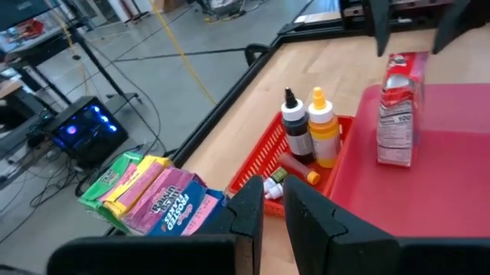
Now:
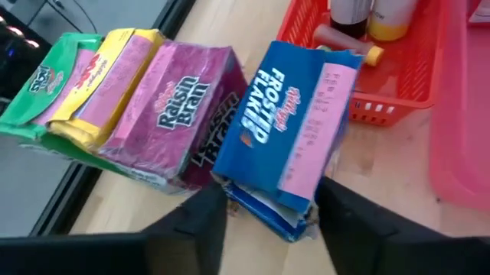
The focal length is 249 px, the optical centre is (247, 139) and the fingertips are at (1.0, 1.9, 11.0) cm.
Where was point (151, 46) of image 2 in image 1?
[162, 167]
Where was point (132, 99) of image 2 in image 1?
[143, 194]
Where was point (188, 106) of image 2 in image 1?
[168, 201]
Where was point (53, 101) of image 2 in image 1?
[110, 189]
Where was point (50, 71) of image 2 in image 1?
[113, 172]
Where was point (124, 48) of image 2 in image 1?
[148, 168]
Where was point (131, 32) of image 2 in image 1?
[154, 159]
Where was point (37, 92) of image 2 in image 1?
[104, 183]
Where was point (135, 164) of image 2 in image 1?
[135, 227]
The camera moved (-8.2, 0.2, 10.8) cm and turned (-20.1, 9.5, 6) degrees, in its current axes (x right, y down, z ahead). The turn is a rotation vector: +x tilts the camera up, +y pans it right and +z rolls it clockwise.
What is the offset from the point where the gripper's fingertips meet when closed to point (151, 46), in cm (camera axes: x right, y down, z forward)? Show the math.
Match in image 1: (162, 167)
Lens distortion: small
With the camera's turn undone = (162, 167) rotated by (20.1, -9.5, -6) degrees = (109, 89)
Disparity in y = 89 − 46 = 43 px
Pixels from centre = 89 − 139 = -50 px
Depth = (focal length × move down − pixels from centre × move ahead) ÷ disparity = (249 × 0.2 − (-50) × 10.8) ÷ 43 = (49.8 − (-540)) ÷ 43 = 589.8 ÷ 43 = 13.7 cm
Right of the camera = (x − centre x) × depth ÷ focal length = (151 − 247) × 13.7 ÷ 249 = -5.3 cm
Down from the camera = (y − centre y) × depth ÷ focal length = (46 − 139) × 13.7 ÷ 249 = -5.1 cm
From the fingertips = (right, down, depth) − fingertips = (-5.3, -5.1, 13.7) − (1.0, 1.9, 11.0) = (-6.3, -7.0, 2.7) cm
If I closed now, would that point be between the fingertips? no
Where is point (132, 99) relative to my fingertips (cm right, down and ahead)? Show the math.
Match in image 1: (143, 194)
Lens distortion: small
With the camera's turn undone = (143, 194) rotated by (20.1, -9.5, -6) degrees = (96, 120)
Disparity in x = 96 − 132 = -36 px
Pixels from centre = 96 − 247 = -151 px
Depth = (focal length × move right − pixels from centre × move ahead) ÷ disparity = (249 × (-8.2) − (-151) × 10.8) ÷ (-36) = (-2041.8 − (-1630.8)) ÷ (-36) = -411 ÷ (-36) = 11.4 cm
Right of the camera = (x − centre x) × depth ÷ focal length = (132 − 247) × 11.4 ÷ 249 = -5.3 cm
Down from the camera = (y − centre y) × depth ÷ focal length = (99 − 139) × 11.4 ÷ 249 = -1.8 cm
From the fingertips = (right, down, depth) − fingertips = (-5.3, -1.8, 11.4) − (1.0, 1.9, 11.0) = (-6.3, -3.7, 0.4) cm
If I closed now, would that point be between the fingertips? no
